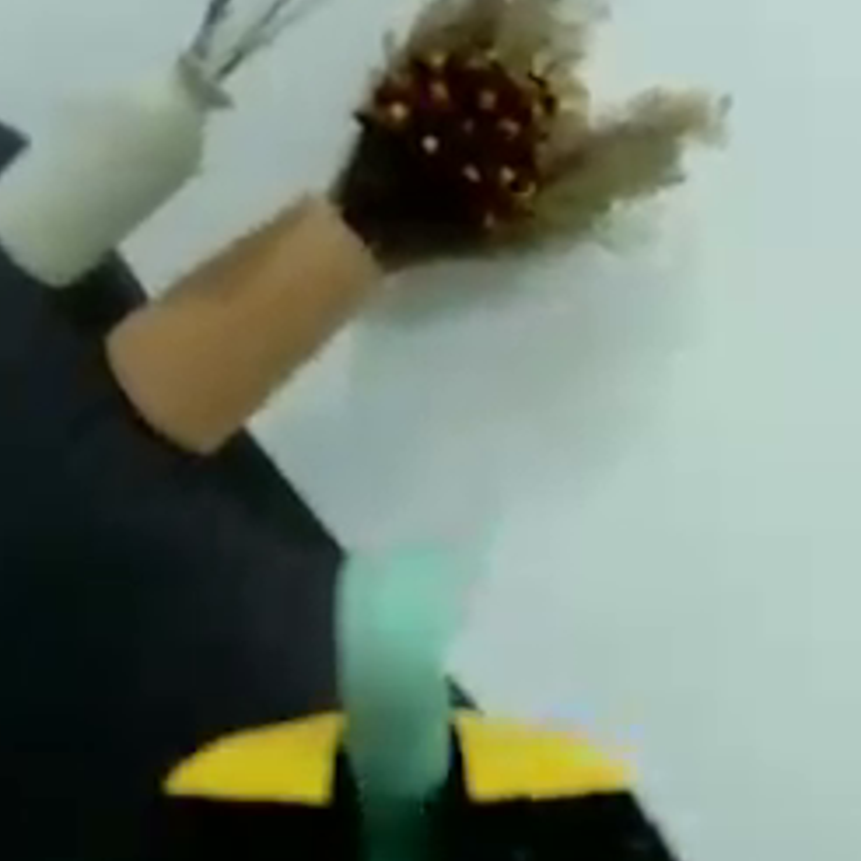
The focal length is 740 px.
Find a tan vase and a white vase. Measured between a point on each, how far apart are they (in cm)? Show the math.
Tan vase: at (197, 358), depth ≈ 35.6 cm
White vase: at (89, 183), depth ≈ 34.2 cm
Difference in the image plane ≈ 10.6 cm
Depth difference = 35.6 − 34.2 = 1.4 cm
Distance = √(difference in the image plane² + depth difference²) = √(10.6² + 1.4²) = 10.7 cm
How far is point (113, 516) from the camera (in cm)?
27.2
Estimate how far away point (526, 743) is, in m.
0.093
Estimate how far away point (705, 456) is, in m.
0.489
